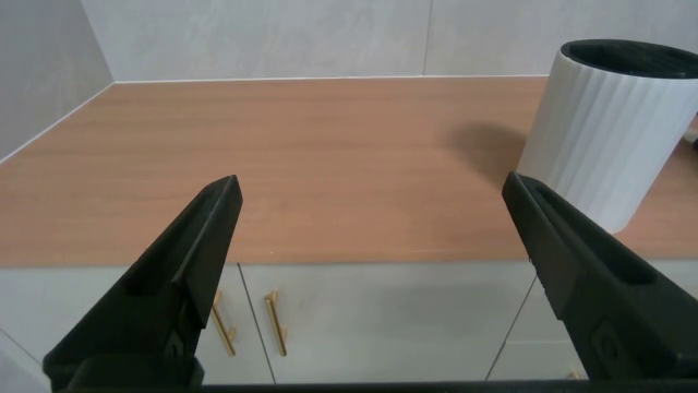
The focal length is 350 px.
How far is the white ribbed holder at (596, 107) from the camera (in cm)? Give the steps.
True size ≈ 15.3 cm
Opposite edges: (548, 77), (670, 154)
Size in pixels = √((670 - 548)² + (154 - 77)²) = 144 px
Depth = focal length · true size / size in pixels = 350 · 15.3 / 144 = 37.2 cm
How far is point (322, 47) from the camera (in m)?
0.86
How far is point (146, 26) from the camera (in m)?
0.83
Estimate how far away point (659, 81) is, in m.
0.33
